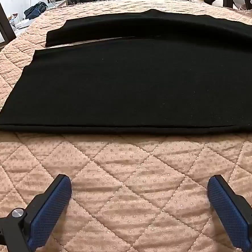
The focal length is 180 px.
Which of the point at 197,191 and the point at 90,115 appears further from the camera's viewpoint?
the point at 90,115

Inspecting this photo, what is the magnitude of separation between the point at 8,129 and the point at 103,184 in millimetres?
108

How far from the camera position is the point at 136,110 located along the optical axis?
0.491 ft

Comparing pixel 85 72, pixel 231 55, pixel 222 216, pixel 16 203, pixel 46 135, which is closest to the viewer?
pixel 222 216

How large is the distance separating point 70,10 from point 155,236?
56.1 centimetres

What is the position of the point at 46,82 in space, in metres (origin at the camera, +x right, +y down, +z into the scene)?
(-0.093, -0.051, 0.186)

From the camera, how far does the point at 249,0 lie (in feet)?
1.574

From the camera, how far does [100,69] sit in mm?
192

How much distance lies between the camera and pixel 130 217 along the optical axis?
0.324 ft

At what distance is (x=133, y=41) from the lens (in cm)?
23.5

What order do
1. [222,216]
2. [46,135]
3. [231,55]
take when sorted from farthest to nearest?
1. [231,55]
2. [46,135]
3. [222,216]

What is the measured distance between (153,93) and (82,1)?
13.097ft

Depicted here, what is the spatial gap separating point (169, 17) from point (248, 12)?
0.565m

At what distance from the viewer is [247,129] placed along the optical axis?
5.14 inches

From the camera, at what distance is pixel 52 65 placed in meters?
0.209

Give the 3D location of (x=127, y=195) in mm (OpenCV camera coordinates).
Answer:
(1, 45, 108)

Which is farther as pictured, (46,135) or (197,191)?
(46,135)

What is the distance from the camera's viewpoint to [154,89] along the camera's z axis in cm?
16.6

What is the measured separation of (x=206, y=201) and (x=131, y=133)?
0.076 metres

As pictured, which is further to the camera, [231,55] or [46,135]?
[231,55]

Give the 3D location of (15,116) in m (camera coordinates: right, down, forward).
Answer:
(-0.114, -0.010, 0.155)

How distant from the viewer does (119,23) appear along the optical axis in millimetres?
240

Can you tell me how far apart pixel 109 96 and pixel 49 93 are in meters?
0.068
